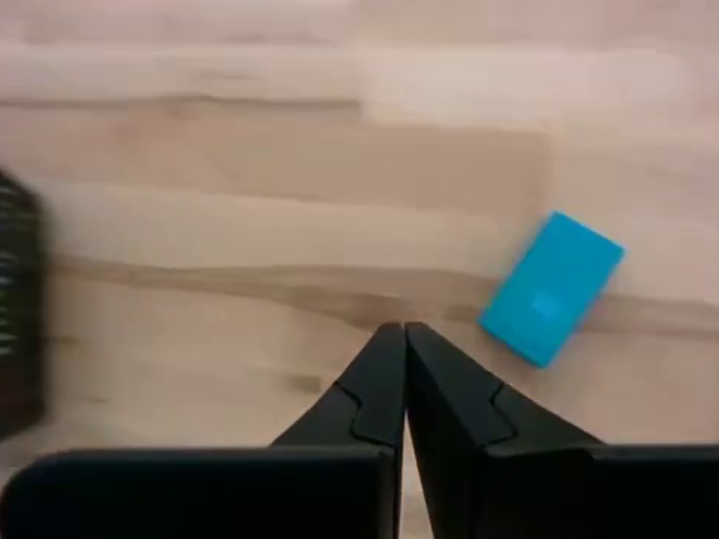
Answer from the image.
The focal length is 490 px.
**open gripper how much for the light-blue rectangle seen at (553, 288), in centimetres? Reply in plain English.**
The estimated width of the light-blue rectangle seen at (553, 288) is 3.7 centimetres.

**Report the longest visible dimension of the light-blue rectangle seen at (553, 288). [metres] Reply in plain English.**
A ruler laid along the light-blue rectangle seen at (553, 288) would read about 0.063 metres.

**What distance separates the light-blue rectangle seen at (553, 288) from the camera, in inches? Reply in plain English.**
The light-blue rectangle seen at (553, 288) lies at roughly 8.5 inches from the camera.

